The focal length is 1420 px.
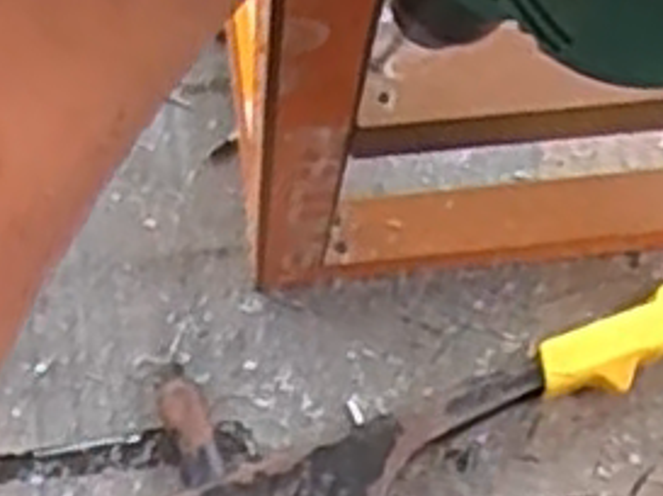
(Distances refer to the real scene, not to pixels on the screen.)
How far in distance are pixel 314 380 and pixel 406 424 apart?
0.046 meters

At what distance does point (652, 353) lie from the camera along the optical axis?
53.5 centimetres

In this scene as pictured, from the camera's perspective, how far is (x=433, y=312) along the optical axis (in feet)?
1.820

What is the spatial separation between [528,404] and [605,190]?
91 mm

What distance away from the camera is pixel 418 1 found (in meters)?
0.339

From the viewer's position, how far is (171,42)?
210 mm

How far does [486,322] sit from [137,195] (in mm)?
147

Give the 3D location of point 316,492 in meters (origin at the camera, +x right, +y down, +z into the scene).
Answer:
(-0.005, 0.087, 0.502)

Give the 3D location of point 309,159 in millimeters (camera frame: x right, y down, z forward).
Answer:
(-6, -26, 417)

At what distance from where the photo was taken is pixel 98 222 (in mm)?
559

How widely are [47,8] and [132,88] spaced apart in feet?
0.061

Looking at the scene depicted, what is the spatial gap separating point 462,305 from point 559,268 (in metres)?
0.043

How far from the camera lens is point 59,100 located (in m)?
0.203

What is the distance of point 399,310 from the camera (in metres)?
0.554

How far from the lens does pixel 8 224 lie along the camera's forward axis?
0.694 ft

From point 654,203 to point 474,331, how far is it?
88mm

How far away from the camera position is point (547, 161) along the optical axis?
0.579m

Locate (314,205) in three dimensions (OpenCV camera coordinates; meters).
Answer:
(-0.006, -0.014, 0.458)
